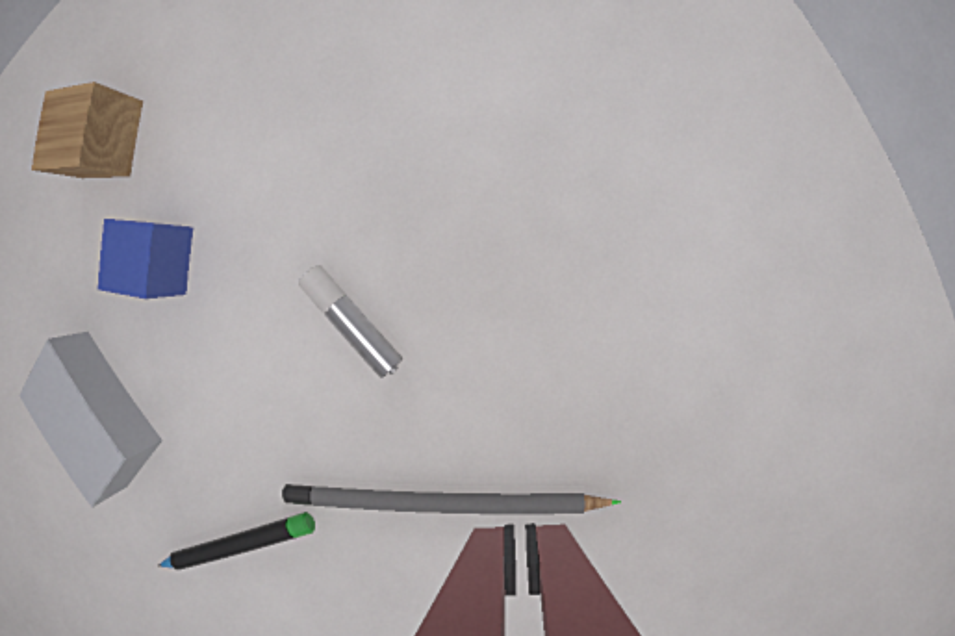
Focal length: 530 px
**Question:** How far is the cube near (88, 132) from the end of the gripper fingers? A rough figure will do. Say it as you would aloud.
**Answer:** twenty centimetres

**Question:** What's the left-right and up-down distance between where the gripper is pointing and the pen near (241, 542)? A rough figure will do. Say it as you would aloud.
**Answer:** left: eleven centimetres / down: four centimetres

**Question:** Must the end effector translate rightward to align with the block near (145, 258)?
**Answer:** no

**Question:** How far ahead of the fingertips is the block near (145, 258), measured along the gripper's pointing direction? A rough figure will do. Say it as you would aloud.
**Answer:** five centimetres

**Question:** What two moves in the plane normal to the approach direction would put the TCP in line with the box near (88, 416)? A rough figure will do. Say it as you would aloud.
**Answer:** left: seventeen centimetres / up: one centimetre

